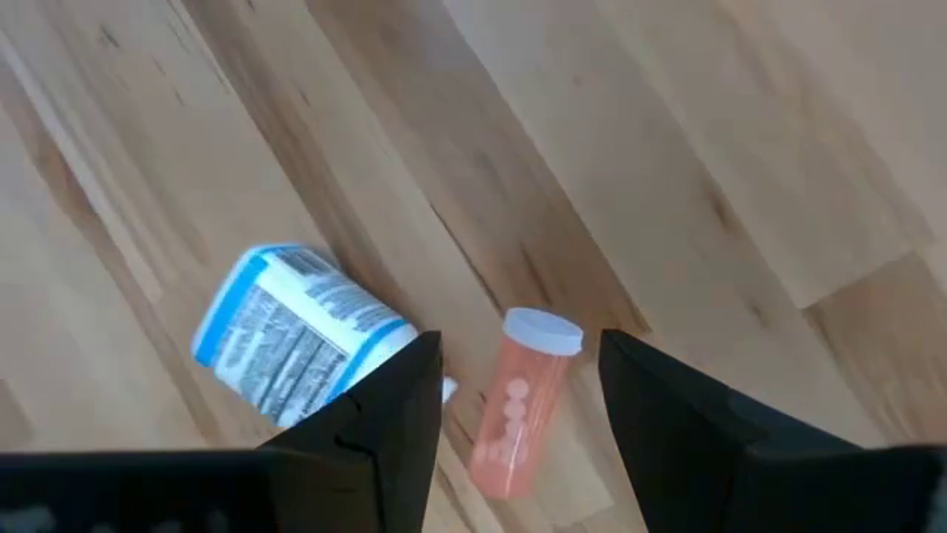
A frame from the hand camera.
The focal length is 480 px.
Measure the width of the small pink vial at pixel 517,400 from the image. (Unit: mm)
Answer:
I'd estimate 24 mm.
Give me the depth of the blue label at pixel 296,333. (Unit: mm)
Answer:
Approximately 154 mm.
depth of the small pink vial at pixel 517,400
(Unit: mm)
Answer:
169 mm, roughly.
Whats the length of the small pink vial at pixel 517,400
(Unit: mm)
Answer:
Probably 71 mm.
